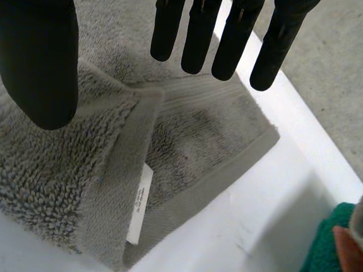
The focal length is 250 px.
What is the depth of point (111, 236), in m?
0.095
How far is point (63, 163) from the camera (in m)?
0.104
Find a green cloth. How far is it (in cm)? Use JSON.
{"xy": [327, 247], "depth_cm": 21.7}
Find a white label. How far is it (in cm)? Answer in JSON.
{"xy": [139, 212], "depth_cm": 14.1}
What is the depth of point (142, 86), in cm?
19.2
